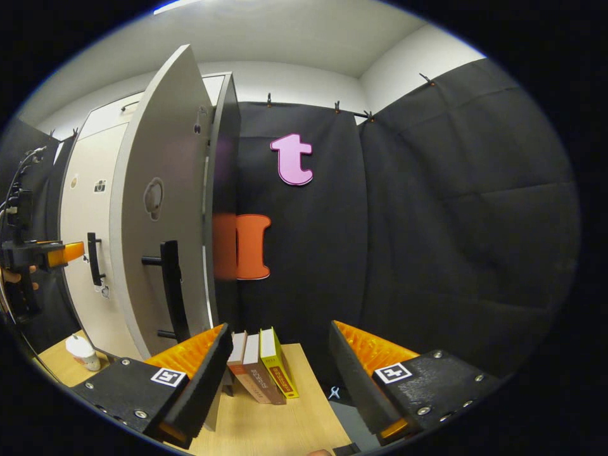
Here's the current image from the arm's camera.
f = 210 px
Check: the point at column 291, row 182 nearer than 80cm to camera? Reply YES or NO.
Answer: YES.
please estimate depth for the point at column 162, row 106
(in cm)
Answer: 6.7cm.
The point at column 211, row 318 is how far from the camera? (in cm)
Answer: 16.3cm.
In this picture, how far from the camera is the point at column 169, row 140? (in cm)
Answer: 8.7cm.
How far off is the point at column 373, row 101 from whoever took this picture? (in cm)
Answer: 66.1cm.
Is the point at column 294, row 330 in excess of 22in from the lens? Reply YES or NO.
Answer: NO.
